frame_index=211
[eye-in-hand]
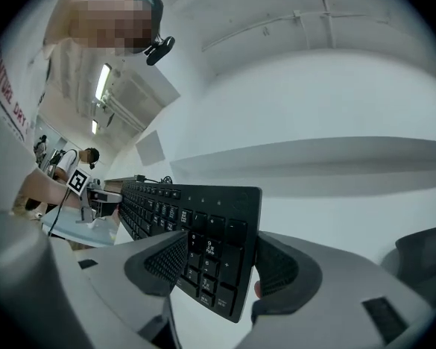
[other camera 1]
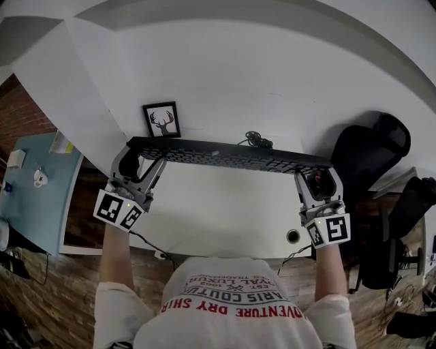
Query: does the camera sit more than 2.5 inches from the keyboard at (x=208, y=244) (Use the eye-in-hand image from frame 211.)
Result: Yes
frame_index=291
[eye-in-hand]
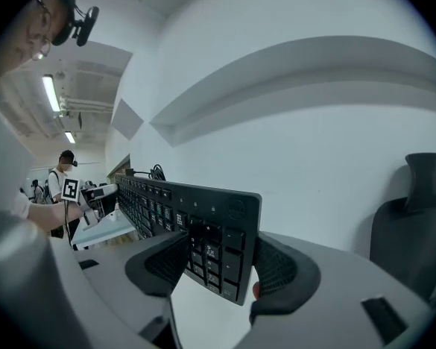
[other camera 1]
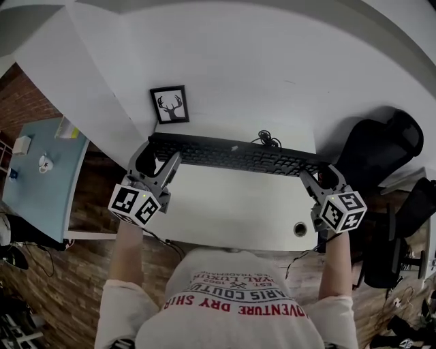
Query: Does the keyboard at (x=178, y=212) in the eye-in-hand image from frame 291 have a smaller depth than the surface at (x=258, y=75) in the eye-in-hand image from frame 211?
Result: Yes
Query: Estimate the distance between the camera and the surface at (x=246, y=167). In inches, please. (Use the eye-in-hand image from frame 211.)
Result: 22.1
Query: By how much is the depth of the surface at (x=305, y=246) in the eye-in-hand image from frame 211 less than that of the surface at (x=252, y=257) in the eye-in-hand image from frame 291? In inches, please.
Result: 0.9
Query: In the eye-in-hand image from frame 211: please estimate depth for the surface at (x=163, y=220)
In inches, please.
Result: 5.0
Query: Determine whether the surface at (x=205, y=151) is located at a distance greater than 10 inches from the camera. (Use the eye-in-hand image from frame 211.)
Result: Yes
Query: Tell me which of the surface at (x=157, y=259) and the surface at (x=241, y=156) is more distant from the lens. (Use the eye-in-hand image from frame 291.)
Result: surface at (x=241, y=156)
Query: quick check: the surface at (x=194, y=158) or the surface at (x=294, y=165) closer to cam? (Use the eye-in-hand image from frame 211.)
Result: surface at (x=294, y=165)
